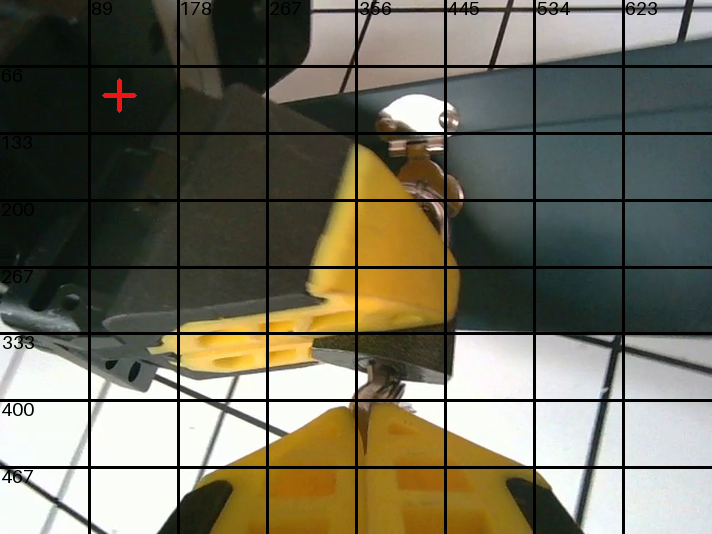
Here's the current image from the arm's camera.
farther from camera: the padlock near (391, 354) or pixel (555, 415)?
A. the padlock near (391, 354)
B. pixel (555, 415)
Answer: B
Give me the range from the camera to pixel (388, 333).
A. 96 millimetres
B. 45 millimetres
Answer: A
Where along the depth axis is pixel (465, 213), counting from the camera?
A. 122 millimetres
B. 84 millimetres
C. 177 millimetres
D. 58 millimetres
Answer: A
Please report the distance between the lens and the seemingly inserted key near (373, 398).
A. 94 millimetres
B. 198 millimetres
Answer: A
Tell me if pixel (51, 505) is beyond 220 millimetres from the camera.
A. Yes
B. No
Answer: A
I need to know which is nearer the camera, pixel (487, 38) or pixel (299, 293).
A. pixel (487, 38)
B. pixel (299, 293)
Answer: B
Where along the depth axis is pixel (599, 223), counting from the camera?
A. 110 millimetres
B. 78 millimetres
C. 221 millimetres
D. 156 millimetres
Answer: A
